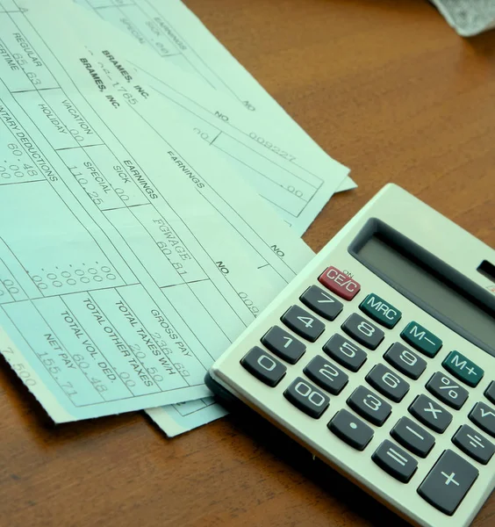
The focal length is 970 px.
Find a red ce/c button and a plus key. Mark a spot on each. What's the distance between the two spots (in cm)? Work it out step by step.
Red ce/c button: pixel (340, 283), depth ≈ 28.3 cm
Plus key: pixel (448, 482), depth ≈ 25.4 cm
Difference across the image ≈ 5.8 cm
Depth difference = 28.3 - 25.4 = 2.9 cm
Straight-line distance = √(difference across the image² + depth difference²) = √(5.8² + 2.9²) = 6.5 cm
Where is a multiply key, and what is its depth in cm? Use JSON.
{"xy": [430, 414], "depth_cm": 26.5}
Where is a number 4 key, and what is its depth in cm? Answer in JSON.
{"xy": [303, 323], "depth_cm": 27.2}
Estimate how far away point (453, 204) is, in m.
0.340
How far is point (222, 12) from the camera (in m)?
0.372
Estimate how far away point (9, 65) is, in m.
0.309
